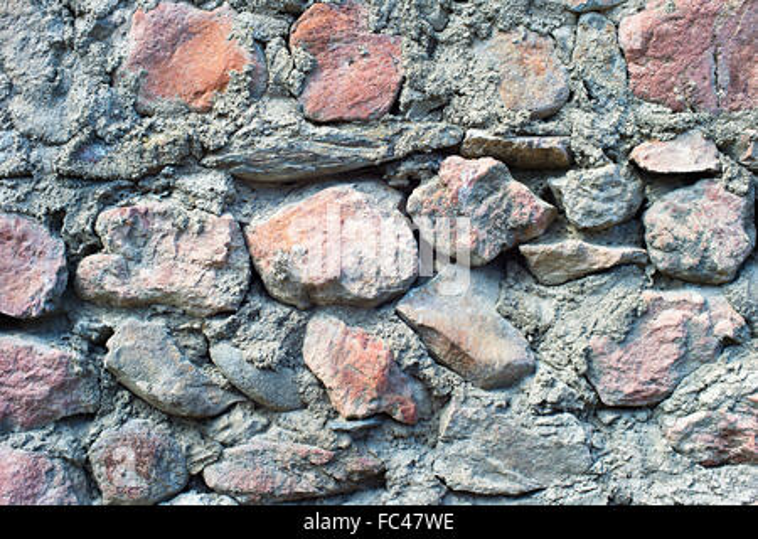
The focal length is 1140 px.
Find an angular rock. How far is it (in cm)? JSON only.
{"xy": [330, 150], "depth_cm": 149.7}
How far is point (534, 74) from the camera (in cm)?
150.7
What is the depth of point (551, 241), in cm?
150.5
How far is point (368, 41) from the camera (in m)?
1.512
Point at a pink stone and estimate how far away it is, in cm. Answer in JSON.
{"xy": [288, 472], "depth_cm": 146.7}
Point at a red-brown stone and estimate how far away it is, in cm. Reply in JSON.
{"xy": [357, 371], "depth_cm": 147.3}
